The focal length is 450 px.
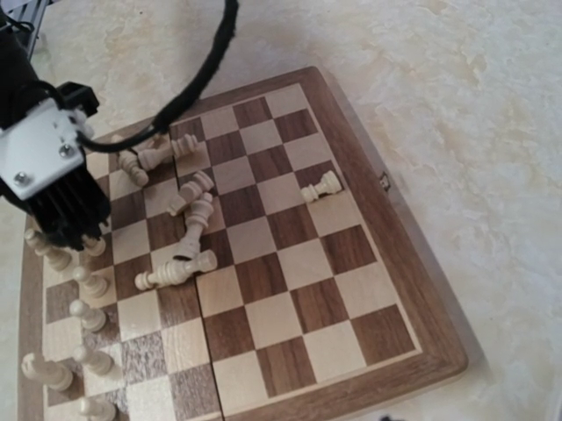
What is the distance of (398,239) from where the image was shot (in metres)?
0.288

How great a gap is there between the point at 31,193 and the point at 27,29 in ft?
1.818

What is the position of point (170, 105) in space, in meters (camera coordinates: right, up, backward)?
(-0.044, 0.044, -0.180)

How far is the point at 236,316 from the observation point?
278 mm

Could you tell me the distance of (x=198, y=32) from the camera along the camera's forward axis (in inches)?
20.26

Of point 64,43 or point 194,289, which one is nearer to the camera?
point 194,289

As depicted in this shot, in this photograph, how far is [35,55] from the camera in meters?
0.573

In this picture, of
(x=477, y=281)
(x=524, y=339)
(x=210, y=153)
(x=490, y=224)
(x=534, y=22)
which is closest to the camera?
(x=524, y=339)

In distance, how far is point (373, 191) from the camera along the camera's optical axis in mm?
313

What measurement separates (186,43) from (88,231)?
1.195ft

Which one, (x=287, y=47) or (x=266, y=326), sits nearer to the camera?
(x=266, y=326)

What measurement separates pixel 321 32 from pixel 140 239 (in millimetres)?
302

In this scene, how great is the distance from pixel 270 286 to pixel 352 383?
80mm

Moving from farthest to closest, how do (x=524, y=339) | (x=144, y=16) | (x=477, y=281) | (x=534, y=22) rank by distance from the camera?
(x=144, y=16)
(x=534, y=22)
(x=477, y=281)
(x=524, y=339)

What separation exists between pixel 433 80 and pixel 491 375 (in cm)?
26.9

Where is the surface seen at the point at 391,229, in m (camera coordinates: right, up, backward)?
(0.076, -0.012, -0.293)

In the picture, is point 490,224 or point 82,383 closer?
point 82,383

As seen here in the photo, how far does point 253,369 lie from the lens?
10.09 inches

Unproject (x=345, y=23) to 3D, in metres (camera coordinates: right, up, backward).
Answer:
(0.076, 0.208, -0.473)

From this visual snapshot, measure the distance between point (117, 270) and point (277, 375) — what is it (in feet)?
0.464

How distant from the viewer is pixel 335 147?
0.341m

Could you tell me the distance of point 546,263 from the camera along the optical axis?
0.928 ft

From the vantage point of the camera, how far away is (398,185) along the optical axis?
341 millimetres
